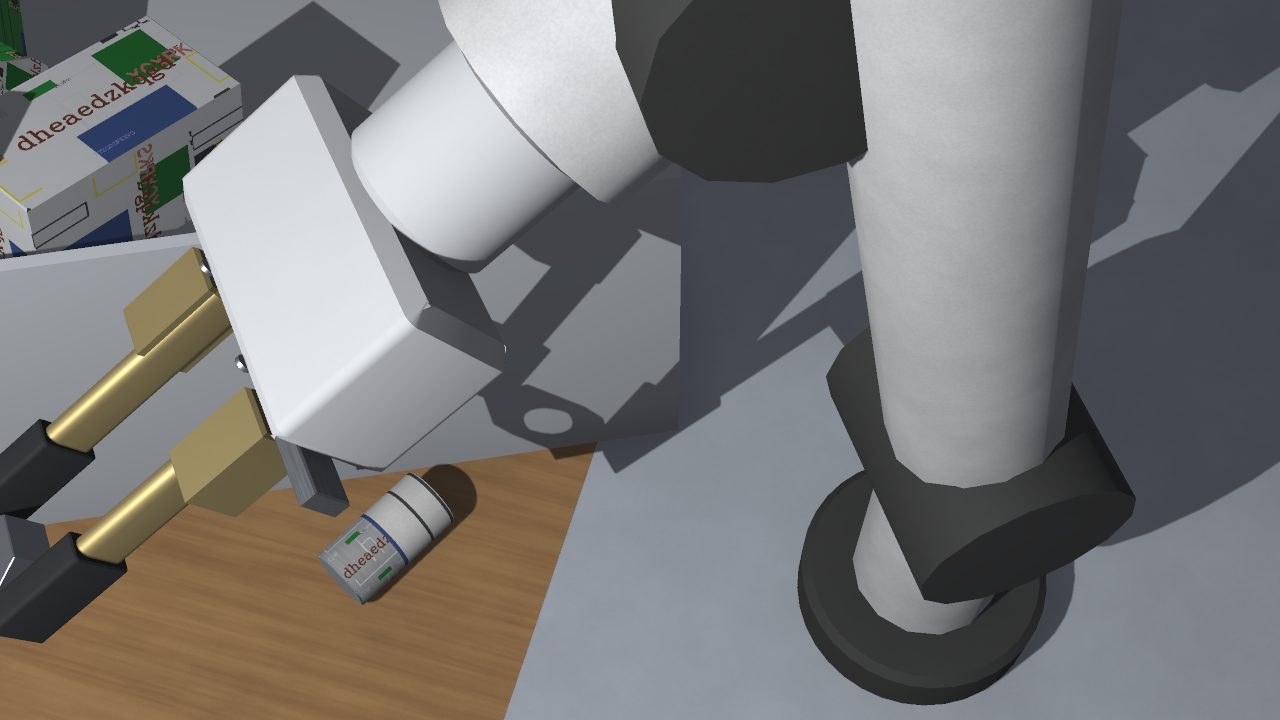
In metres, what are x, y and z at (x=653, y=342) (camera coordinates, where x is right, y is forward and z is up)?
(0.006, 0.686, 0.008)

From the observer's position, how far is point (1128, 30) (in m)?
0.90

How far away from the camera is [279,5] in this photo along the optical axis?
0.92 meters

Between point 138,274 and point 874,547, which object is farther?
point 874,547

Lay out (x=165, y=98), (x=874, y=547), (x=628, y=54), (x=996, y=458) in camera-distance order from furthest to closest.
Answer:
(x=165, y=98), (x=874, y=547), (x=996, y=458), (x=628, y=54)

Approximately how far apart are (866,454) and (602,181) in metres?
0.26

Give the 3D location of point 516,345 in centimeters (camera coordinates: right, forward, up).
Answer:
(-5.6, 66.9, 0.7)

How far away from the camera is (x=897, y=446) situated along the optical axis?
540 mm

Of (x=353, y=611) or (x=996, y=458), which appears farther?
(x=353, y=611)

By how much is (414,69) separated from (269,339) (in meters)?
0.56

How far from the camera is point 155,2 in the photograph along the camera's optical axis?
920mm

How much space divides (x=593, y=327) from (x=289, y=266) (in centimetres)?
31.2

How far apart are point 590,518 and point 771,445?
0.335ft

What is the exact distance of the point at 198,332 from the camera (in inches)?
15.72

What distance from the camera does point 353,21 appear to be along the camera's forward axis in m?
0.91

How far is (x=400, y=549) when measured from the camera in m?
0.71

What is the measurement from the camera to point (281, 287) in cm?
36.0
